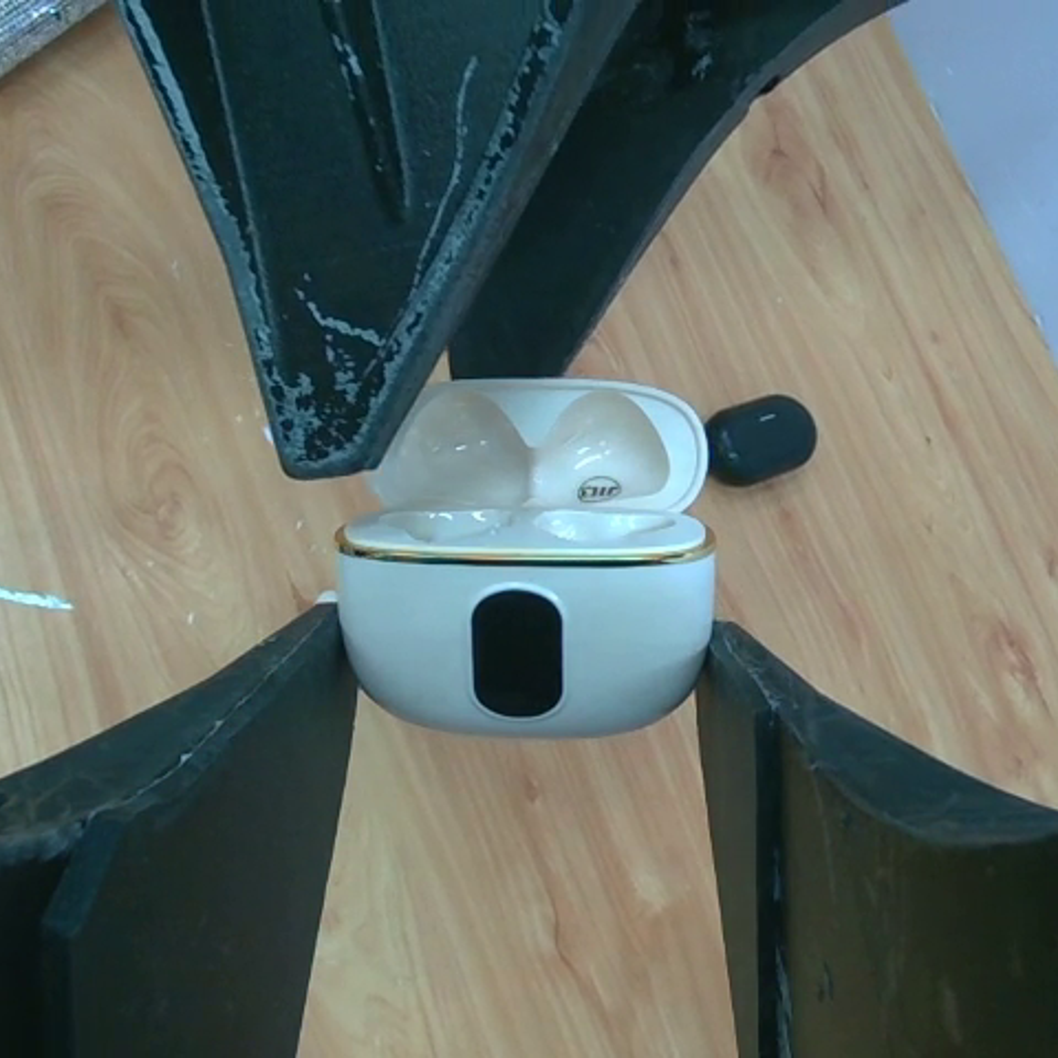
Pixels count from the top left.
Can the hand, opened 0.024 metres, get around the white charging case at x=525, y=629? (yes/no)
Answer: no
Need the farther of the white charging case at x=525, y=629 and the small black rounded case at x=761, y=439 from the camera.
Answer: the small black rounded case
